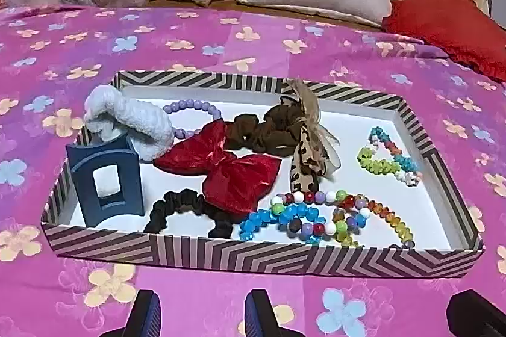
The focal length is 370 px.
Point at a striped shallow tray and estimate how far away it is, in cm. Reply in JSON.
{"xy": [68, 239], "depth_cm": 24.1}
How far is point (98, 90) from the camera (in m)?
0.30
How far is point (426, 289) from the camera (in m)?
0.24
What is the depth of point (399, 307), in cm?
23.4
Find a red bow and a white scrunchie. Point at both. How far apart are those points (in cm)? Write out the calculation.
Red bow: pixel (235, 183), depth ≈ 29.0 cm
White scrunchie: pixel (111, 115), depth ≈ 30.3 cm
Difference across the image ≈ 11.9 cm
Depth difference = 30.3 − 29.0 = 1.3 cm
Total distance = √(difference across the image² + depth difference²) = √(11.9² + 1.3²) = 12.0 cm
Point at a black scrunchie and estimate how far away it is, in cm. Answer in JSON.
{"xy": [174, 201], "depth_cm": 28.5}
